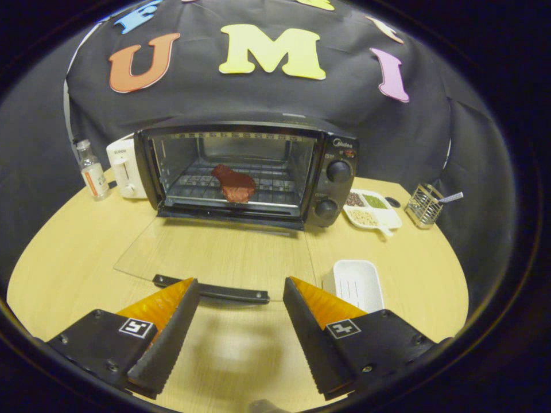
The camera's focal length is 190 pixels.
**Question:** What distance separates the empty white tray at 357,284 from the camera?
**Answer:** 9.3 inches

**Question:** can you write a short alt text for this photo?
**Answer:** an open gripper faces a toaster oven with its door down and a reddish-brown piece of food inside, on a light wooden table.

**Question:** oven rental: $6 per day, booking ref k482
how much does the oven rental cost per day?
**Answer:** the oven rental costs $6 per day.

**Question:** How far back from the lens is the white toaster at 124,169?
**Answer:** 11.6 inches

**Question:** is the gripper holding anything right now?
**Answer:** no, its jaws are open and there's nothing between them.

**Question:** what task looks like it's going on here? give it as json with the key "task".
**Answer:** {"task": "putting food in or taking it out of a toaster oven"}

